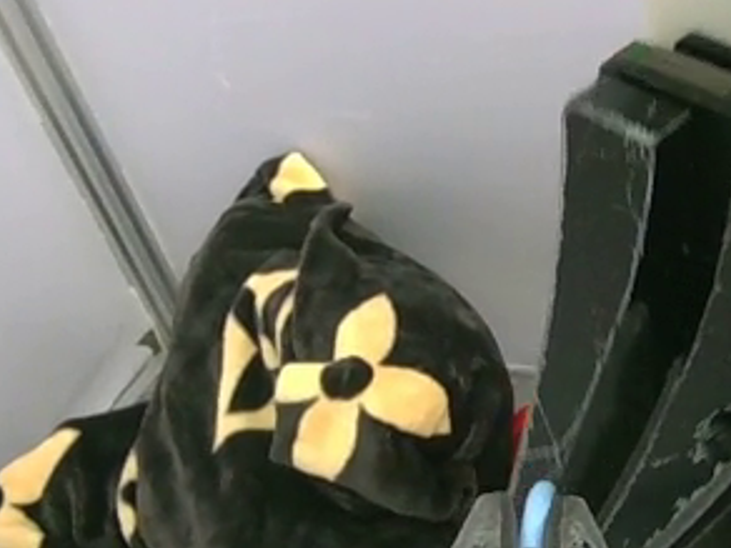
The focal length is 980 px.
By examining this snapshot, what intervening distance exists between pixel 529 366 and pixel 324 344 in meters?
0.354

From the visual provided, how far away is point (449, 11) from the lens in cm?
72.2

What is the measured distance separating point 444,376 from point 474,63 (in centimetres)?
26.1

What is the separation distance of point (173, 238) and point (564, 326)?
2.801ft

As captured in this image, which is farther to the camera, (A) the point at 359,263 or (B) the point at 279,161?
(B) the point at 279,161

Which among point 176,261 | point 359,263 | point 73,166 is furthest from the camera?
point 176,261

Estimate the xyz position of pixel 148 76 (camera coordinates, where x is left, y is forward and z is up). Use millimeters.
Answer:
(175, 884, 162)

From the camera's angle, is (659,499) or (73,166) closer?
(659,499)

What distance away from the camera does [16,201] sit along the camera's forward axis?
0.895m

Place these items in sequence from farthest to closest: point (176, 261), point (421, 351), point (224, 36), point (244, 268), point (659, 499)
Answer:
point (176, 261) → point (224, 36) → point (244, 268) → point (421, 351) → point (659, 499)

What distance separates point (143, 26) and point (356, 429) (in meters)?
0.438

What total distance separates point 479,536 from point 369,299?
51.1 centimetres

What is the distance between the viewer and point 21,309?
0.901 m

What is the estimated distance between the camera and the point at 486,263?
0.848 metres

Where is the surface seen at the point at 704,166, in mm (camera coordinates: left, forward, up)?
(-56, 158, 18)

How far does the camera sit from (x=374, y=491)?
1.851 feet

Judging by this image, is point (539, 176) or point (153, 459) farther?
point (539, 176)

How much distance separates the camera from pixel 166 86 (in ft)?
2.891

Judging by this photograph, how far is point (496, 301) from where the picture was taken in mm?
871

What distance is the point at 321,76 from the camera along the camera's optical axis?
0.806 metres

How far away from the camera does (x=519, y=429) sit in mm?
671

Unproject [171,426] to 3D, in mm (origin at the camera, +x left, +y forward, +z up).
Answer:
(131, 697, -106)

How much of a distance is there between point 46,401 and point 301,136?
33.3 cm
